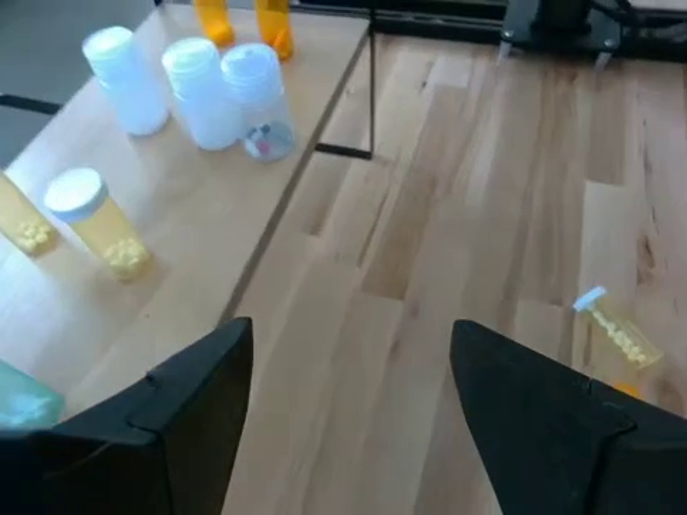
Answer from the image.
If a sensor reports each object's distance from the lens in meters, which reading would be lower, the orange bottle at (x=276, y=35) or the white cap at (x=76, y=195)?
the white cap
If you cut out the orange bottle at (x=276, y=35) and the white cap at (x=76, y=195) and pasted them in a row reversing their left-to-right order, which would be leftmost, the white cap at (x=76, y=195) or the orange bottle at (x=276, y=35)?
the orange bottle
Suppose a calibration error shifted a marker from the white cap at (x=76, y=195) to the orange bottle at (x=276, y=35). In which direction is the shift, left or right?
right
Ranked by vertical place in the image, with rank 1 nearest the top edge, which of the white cap at (x=76, y=195) or the orange bottle at (x=276, y=35) has the lower-numbered rank?
the orange bottle
If a scanner read this picture from top to bottom, which of the orange bottle at (x=276, y=35) or the white cap at (x=76, y=195) would get scanned last?
the white cap
